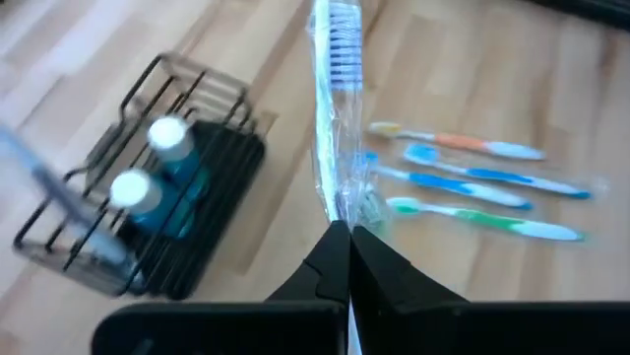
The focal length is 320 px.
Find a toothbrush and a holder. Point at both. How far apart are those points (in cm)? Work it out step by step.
Toothbrush: pixel (388, 129), depth ≈ 32.5 cm
Holder: pixel (182, 89), depth ≈ 33.0 cm
Difference across the image ≈ 21.7 cm
Depth difference = 33.0 − 32.5 = 0.5 cm
Straight-line distance = √(difference across the image² + depth difference²) = √(21.7² + 0.5²) = 21.7 cm
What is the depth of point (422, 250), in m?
0.283
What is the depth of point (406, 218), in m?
0.293
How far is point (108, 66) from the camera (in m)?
0.339
